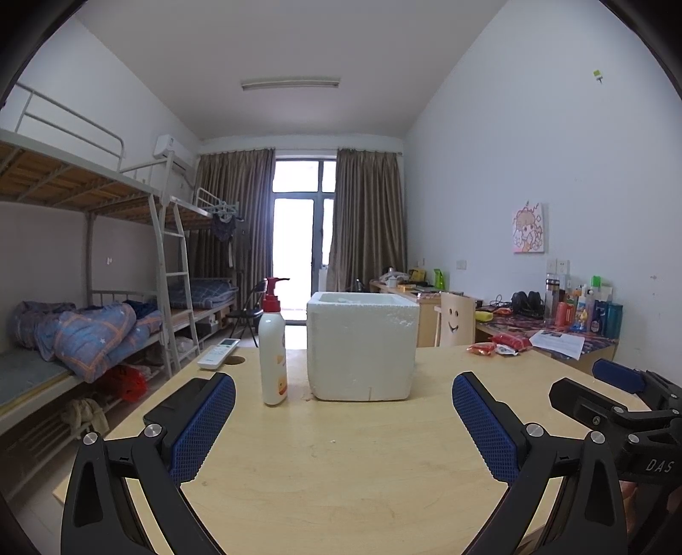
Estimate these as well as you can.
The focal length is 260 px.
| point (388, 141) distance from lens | 12 feet |
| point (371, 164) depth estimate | 12 feet |
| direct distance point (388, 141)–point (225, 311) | 12 feet |
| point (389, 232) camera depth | 12 feet |
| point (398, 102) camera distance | 9 feet |
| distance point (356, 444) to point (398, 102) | 12 feet |
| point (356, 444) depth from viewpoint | 1 foot |
